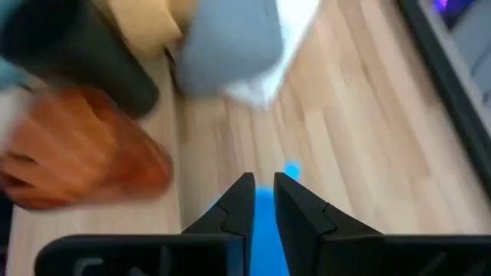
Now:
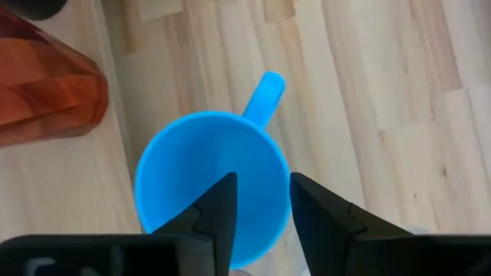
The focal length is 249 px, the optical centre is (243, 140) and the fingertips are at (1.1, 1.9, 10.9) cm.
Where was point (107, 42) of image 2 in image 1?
[175, 136]
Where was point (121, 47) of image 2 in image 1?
[181, 138]
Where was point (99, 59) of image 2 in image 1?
[169, 147]
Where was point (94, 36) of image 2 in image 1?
[169, 131]
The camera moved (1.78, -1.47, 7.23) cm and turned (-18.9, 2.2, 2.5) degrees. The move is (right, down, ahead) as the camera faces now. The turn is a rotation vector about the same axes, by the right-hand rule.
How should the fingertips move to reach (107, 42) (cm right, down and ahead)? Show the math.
In image 1: (175, 136)
Lens distortion: small
With the camera's turn undone = (175, 136) rotated by (18.9, -2.2, -2.5) degrees = (158, 53)
Shift in x = 158 − 107 = 51 px
Pixels from centre = 158 − 243 = -85 px
Depth = (focal length × move right − pixels from centre × move ahead) ÷ shift = (249 × 1.78 − (-85) × 7.23) ÷ 51 = (443.22 − (-614.55)) ÷ 51 = 1057.77 ÷ 51 = 20.7 cm
Right of the camera ≈ -11.4 cm
Down from the camera ≈ -8.3 cm
From the fingertips = (right, down, depth) − fingertips = (-11.4, -8.3, 20.7) − (1.1, 1.9, 10.9) = (-12.5, -10.2, 9.8) cm
Between the fingers? no
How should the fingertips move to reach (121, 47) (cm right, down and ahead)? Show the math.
In image 1: (181, 138)
Lens distortion: small
With the camera's turn undone = (181, 138) rotated by (18.9, -2.2, -2.5) degrees = (165, 55)
Shift in x = 165 − 121 = 44 px
Pixels from centre = 165 − 243 = -78 px
Depth = (focal length × move right − pixels from centre × move ahead) ÷ shift = (249 × 1.78 − (-78) × 7.23) ÷ 44 = (443.22 − (-563.94)) ÷ 44 = 1007.16 ÷ 44 = 22.9 cm
Right of the camera ≈ -11.4 cm
Down from the camera ≈ -8.7 cm
From the fingertips = (right, down, depth) − fingertips = (-11.4, -8.7, 22.9) − (1.1, 1.9, 10.9) = (-12.5, -10.6, 12.0) cm
Between the fingers? no
